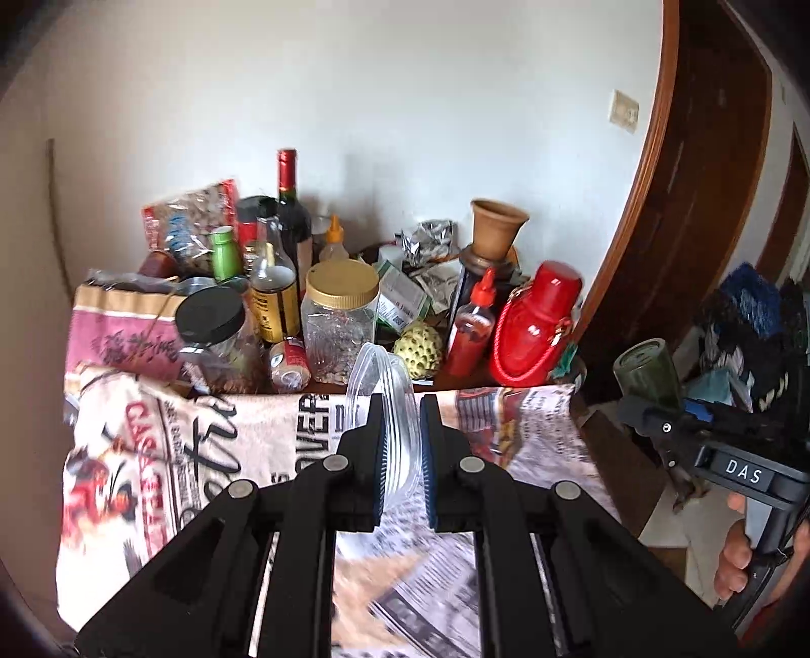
> From the camera's view, the wine bottle seen at 293,218 is on which side of the red sauce bottle seen at 474,323: left or right?
left
> Placing a thin print of this photo face up on a lightbox and looking down, which side would the red flask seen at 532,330 appear on: left or right?
right
> From the camera's view, which of right or left makes the statement 'the wine bottle seen at 293,218 lies to the ___ of the clay vase' untrue?
right
> If the picture were mirrored top-to-bottom, would the wine bottle seen at 293,218 then sit nearer the top edge than the red flask?
no
> Nudging the red flask so it sits further from the image's vertical centre line means moving it which way, left or right?
right
> Suppose a pointer is wrongly resting on the clay vase instead of the gold-lidded jar. To fix it, should it slide right or left in the picture?
left
